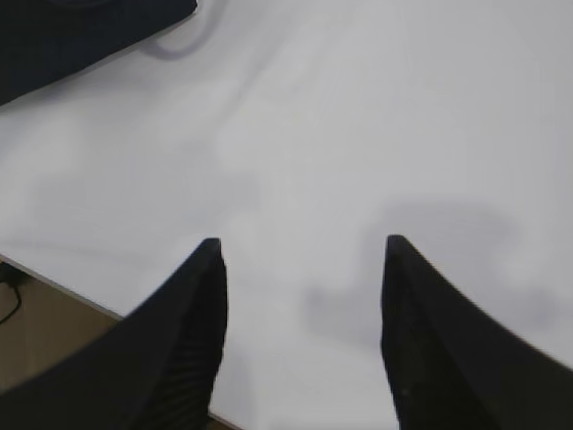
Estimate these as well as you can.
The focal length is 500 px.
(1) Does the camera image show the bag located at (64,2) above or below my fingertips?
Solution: above
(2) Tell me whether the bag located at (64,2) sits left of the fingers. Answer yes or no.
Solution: yes
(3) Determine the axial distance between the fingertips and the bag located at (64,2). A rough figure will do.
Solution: ~31 cm
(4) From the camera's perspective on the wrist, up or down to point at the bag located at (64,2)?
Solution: up
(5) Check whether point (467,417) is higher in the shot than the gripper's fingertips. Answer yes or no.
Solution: no
